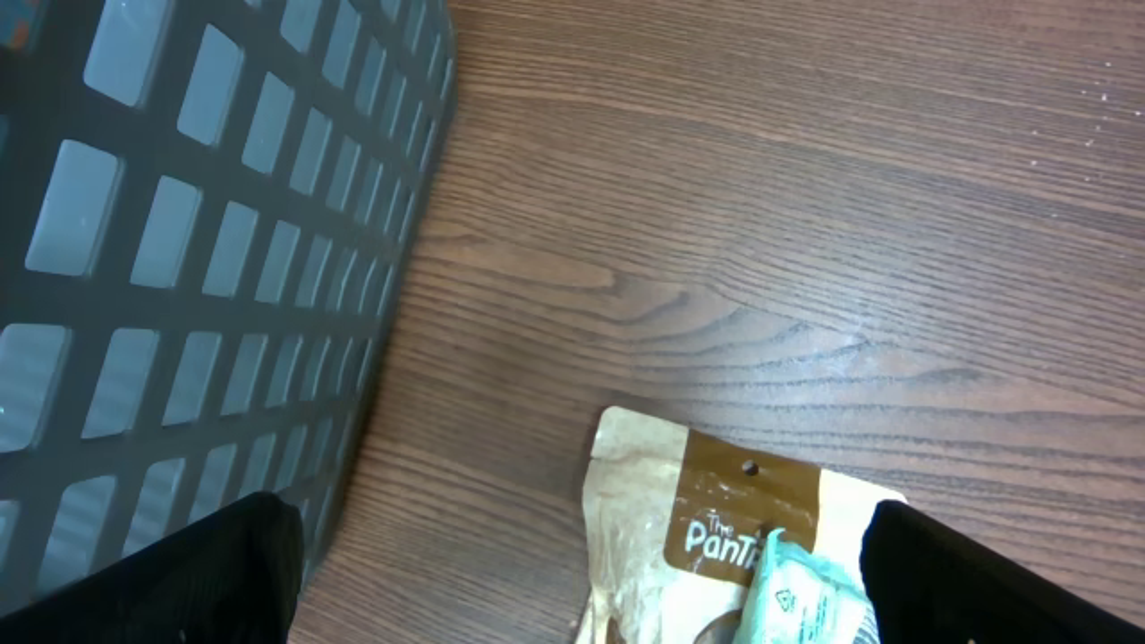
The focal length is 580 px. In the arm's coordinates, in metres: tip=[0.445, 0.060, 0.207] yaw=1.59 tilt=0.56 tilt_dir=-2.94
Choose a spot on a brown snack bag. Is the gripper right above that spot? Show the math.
Brown snack bag: at (689, 494)
Spot straight below the gripper: (617, 429)
Error right in the picture ≈ 0.033 m
Error up in the picture ≈ -0.029 m
Picture right, in the arm's axes = (cos(yaw), sin(yaw)) = (cos(1.59), sin(1.59)) = (-0.019, 1.000)
Picture up, in the arm's axes = (-sin(yaw), cos(yaw)) = (-1.000, -0.019)
Move = error right * picture right + error up * picture up = 0.033 * (-0.019, 1.000) + (-0.029) * (-1.000, -0.019) = (0.028, 0.034) m
New position = tip + move = (0.445, 0.060) + (0.028, 0.034) = (0.473, 0.094) m
Distance to move = sqrt(0.028^2 + 0.034^2) = 0.044 m
Lined up (within 0.02 m)? 0.044 >= 0.02, so no
